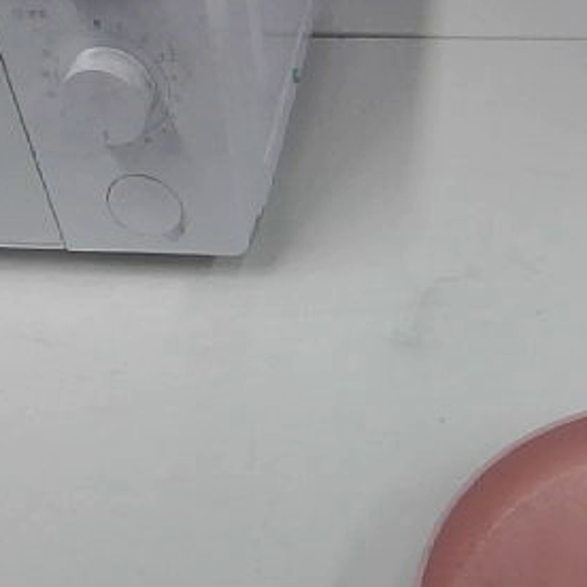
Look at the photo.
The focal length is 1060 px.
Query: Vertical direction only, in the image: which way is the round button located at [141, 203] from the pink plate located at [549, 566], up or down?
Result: Up.
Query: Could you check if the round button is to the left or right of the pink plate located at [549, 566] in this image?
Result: Left.
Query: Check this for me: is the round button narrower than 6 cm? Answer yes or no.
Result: Yes.
